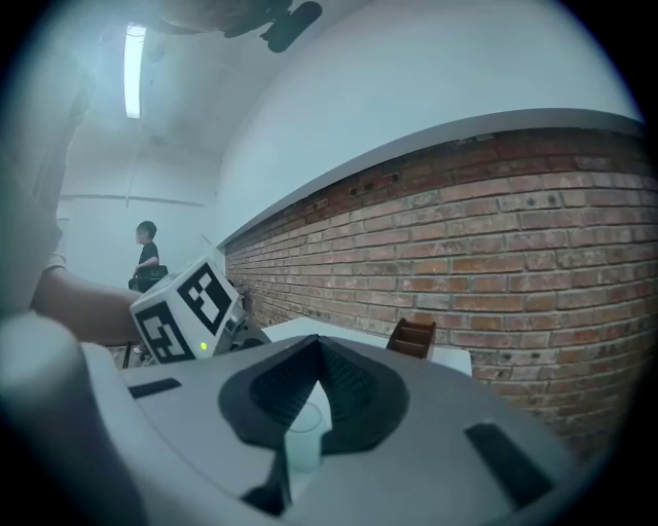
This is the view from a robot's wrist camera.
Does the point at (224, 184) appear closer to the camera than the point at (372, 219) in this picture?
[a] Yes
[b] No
b
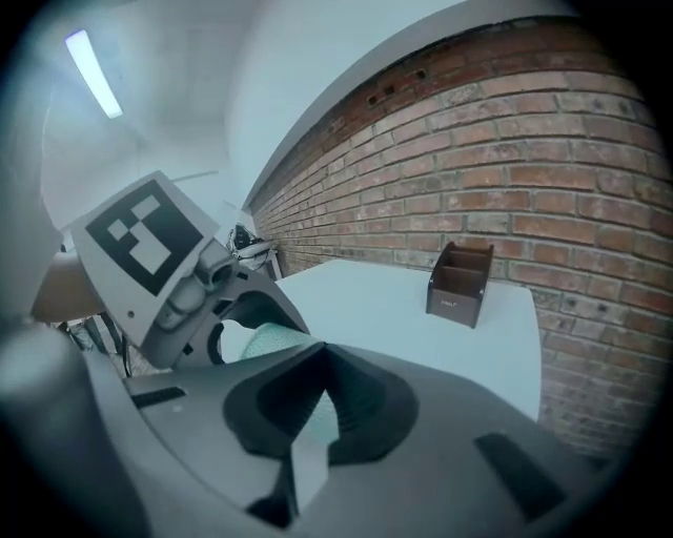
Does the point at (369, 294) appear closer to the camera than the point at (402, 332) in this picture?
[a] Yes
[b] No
b
